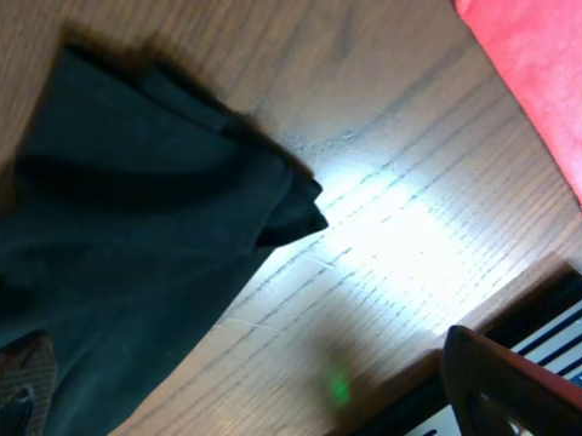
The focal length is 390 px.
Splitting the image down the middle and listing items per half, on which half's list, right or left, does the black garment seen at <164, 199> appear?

left

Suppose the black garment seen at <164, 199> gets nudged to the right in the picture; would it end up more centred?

yes

